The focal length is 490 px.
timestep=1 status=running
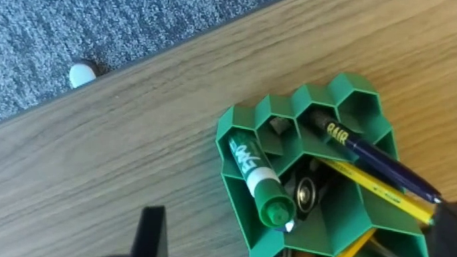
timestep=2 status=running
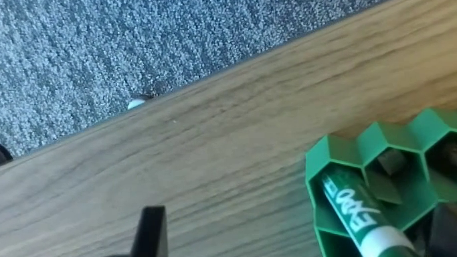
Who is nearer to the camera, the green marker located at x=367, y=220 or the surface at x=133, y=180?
the green marker located at x=367, y=220
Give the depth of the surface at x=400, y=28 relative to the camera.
0.244 metres
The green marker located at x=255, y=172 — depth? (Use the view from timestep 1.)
0.260 metres
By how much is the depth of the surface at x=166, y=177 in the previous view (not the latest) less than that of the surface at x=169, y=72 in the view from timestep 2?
0.667 metres
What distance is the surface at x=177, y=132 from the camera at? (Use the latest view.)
0.278 metres
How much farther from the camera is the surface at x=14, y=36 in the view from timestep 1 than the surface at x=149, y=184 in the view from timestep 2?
0.800 metres
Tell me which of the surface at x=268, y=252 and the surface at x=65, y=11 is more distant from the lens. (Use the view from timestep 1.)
the surface at x=65, y=11
